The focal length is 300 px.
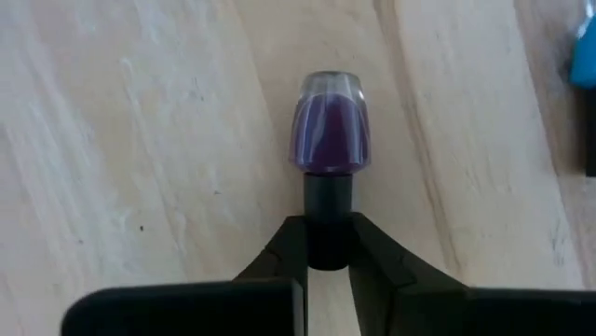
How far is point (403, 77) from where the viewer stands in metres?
0.11

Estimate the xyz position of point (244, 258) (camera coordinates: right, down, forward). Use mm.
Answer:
(-21, 33, 114)

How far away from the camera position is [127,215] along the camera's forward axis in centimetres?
11.3

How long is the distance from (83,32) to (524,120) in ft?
0.54

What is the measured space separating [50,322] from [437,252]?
0.496ft

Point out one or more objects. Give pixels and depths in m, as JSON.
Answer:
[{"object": "small purple nail polish bottle", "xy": [331, 135], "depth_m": 0.096}]

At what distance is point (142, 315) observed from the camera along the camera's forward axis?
3.6 centimetres

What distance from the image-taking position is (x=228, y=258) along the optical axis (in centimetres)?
11.4

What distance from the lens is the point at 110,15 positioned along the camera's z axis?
10.7 cm

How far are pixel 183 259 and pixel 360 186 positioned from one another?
72mm

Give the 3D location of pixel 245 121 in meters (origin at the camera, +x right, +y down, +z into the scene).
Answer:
(-0.020, -0.018, 0.110)

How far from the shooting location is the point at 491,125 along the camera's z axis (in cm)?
11.1

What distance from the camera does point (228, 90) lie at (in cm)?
10.9

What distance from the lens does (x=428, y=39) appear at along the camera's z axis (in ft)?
0.35

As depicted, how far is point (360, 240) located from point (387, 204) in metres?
0.04
